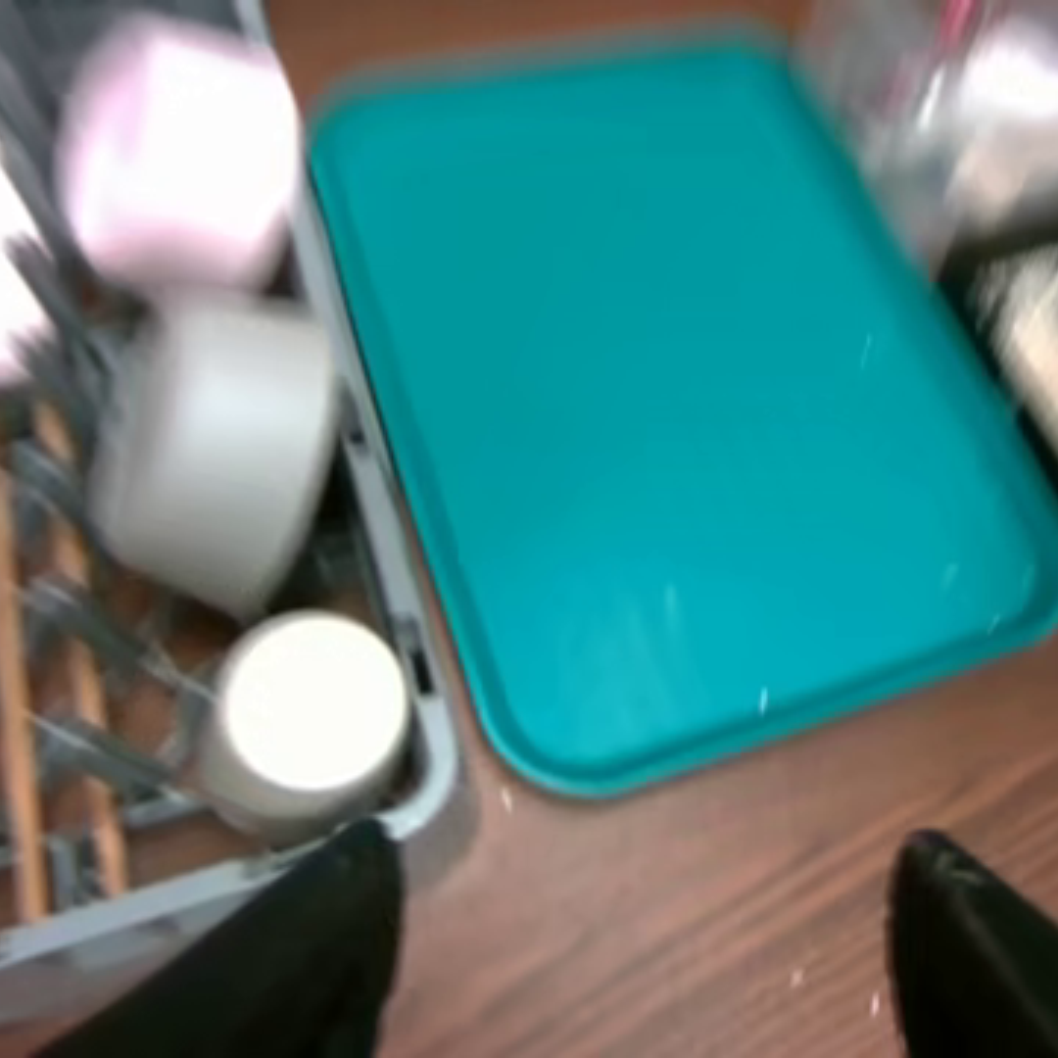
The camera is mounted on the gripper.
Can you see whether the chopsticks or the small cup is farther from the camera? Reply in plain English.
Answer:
The chopsticks is more distant.
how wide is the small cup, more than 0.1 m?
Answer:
Nope
